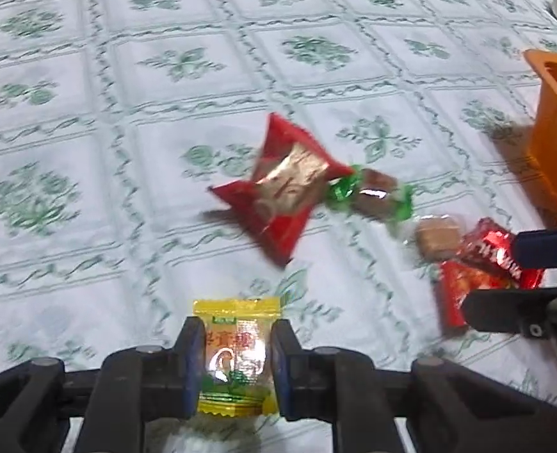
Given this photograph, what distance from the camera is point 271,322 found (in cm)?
14.7

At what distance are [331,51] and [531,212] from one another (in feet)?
0.577

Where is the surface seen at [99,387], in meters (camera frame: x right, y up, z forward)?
(-0.033, -0.030, 0.081)

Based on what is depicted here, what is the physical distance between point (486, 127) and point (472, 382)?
0.876 feet

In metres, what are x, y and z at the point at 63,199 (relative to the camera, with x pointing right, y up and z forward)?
(-0.105, 0.013, 0.216)

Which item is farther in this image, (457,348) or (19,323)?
(457,348)

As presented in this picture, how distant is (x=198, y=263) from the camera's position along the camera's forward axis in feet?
0.690

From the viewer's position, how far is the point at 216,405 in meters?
0.137

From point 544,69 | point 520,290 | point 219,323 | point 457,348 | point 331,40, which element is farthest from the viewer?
point 331,40

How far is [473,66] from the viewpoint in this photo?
354 millimetres

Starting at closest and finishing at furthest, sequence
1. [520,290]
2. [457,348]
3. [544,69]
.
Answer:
[520,290], [457,348], [544,69]

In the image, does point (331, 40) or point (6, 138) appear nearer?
point (6, 138)

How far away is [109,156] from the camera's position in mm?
236

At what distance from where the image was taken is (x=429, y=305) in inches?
8.61

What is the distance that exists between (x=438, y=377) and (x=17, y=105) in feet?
0.867

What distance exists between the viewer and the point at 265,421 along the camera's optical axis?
17.5 centimetres

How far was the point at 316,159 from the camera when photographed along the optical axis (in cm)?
21.9

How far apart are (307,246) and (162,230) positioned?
6.8cm

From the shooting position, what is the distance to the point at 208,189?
22.0 centimetres

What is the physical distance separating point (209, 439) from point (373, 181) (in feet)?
0.480

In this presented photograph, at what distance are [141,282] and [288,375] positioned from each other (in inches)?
4.50

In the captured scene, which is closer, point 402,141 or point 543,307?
point 543,307

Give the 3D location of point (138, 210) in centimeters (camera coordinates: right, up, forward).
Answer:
(-6.6, 0.8, 22.1)
